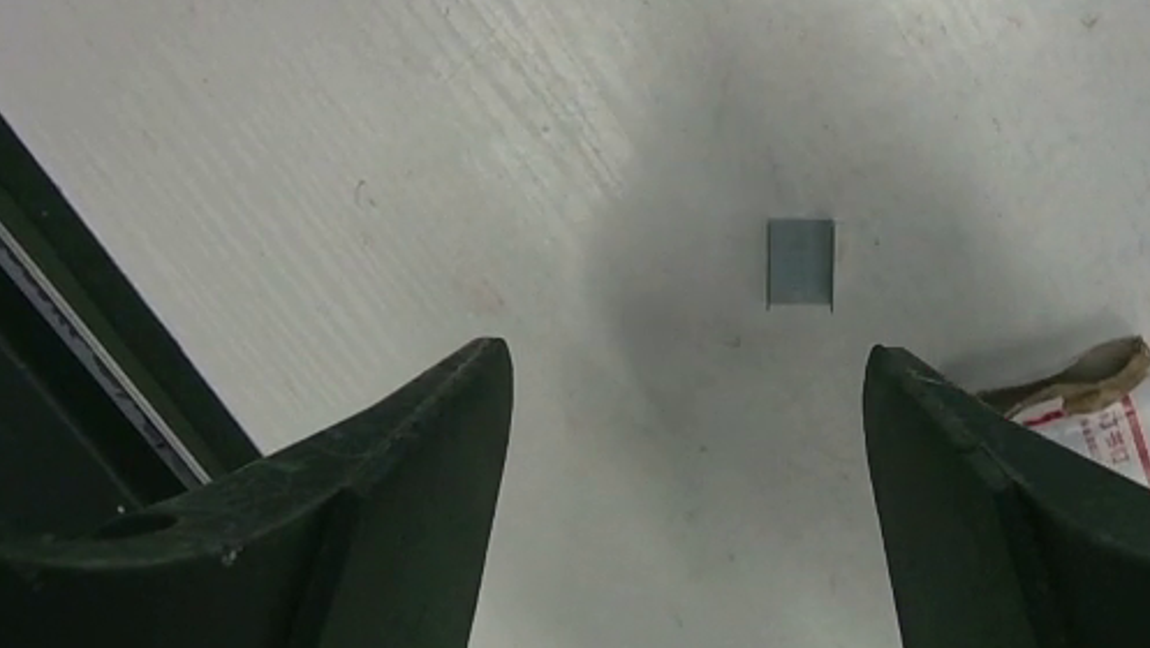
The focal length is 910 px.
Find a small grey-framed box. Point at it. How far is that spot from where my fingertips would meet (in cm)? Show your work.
Where the fingertips would meet: pixel (685, 366), depth: about 14.9 cm
Small grey-framed box: pixel (804, 244), depth: about 17.4 cm
Ahead = object depth - fingertip depth = 17.4 - 14.9 = 2.5 cm
Right of the fingertips: about 2.2 cm
Down from the fingertips: about -2.0 cm
Total distance = sqrt(ahead^2 + right^2 + down^2) = sqrt(2.5^2 + 2.2^2 + (-2.0)^2) = 3.9 cm
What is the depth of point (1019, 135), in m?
0.165
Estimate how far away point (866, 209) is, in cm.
17.2
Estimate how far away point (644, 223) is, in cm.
17.8
